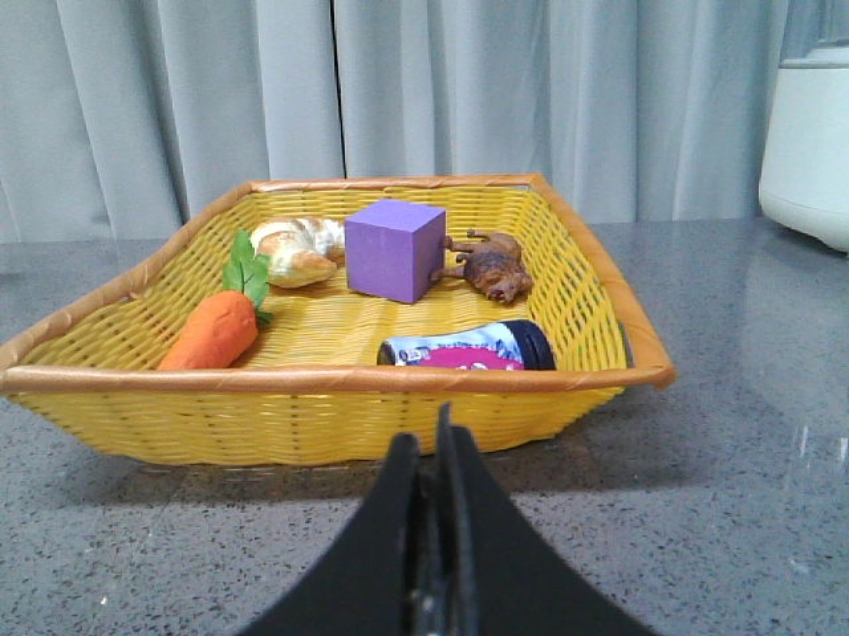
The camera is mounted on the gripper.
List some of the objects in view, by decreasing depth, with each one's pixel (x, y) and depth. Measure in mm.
white curtain: [120, 118], 730 mm
beige bread: [301, 251], 503 mm
brown plush toy: [494, 265], 484 mm
purple cube: [393, 248], 481 mm
orange carrot: [223, 325], 392 mm
yellow basket: [311, 391], 257 mm

